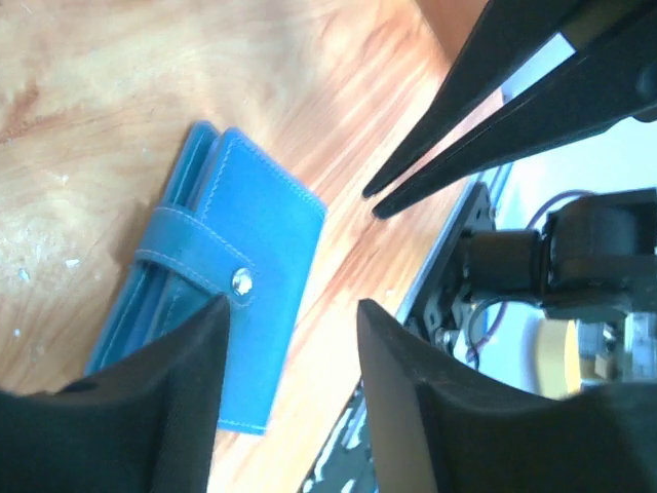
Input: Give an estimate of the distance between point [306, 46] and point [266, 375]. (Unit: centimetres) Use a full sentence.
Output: The actual distance between point [306, 46] and point [266, 375] is close to 16.6 cm.
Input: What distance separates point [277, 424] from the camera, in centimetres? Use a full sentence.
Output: Point [277, 424] has a depth from the camera of 20.8 cm.
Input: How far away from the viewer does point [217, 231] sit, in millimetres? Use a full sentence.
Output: The range from the camera to point [217, 231] is 154 mm.
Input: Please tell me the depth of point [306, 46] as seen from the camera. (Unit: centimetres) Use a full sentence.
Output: Point [306, 46] lies at roughly 23.1 cm from the camera.
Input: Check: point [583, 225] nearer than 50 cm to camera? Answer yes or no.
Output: yes
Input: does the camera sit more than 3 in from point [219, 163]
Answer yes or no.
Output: yes
